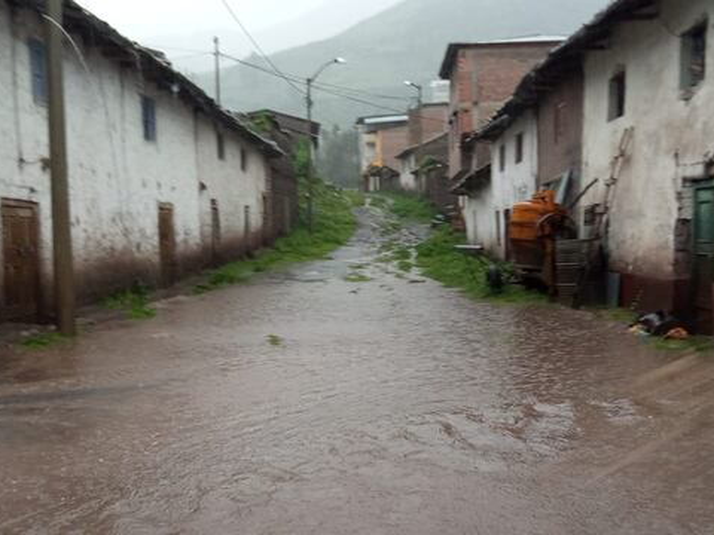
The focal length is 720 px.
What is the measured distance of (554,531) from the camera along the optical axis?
4021mm

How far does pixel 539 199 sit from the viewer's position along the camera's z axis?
14.5 m

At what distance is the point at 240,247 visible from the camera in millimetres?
25501

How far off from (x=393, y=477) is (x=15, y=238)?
8146mm

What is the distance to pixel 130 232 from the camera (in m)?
15.1

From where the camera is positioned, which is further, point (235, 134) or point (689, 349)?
point (235, 134)

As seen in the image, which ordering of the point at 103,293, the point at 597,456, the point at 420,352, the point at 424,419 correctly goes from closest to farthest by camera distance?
the point at 597,456
the point at 424,419
the point at 420,352
the point at 103,293

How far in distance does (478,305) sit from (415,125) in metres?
39.4

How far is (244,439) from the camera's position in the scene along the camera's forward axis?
18.6ft

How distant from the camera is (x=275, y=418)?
6270 mm

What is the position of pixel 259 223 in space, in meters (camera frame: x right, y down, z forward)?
(-3.98, -1.79, 29.17)

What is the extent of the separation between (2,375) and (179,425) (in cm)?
276

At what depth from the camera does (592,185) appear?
46.4 feet

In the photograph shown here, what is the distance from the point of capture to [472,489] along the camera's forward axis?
15.2ft

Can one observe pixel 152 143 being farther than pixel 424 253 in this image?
No

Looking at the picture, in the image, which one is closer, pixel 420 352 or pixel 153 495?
pixel 153 495

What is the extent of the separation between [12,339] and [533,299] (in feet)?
31.7

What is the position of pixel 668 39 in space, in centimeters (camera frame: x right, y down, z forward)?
(458, -336, 1082)

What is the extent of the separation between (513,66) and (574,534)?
30386 millimetres

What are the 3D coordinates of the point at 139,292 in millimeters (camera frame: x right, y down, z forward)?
(-4615, 520, 15023)

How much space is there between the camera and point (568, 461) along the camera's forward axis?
5.15 metres

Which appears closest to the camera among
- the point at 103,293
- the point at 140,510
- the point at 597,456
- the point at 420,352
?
the point at 140,510

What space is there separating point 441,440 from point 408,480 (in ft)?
3.10
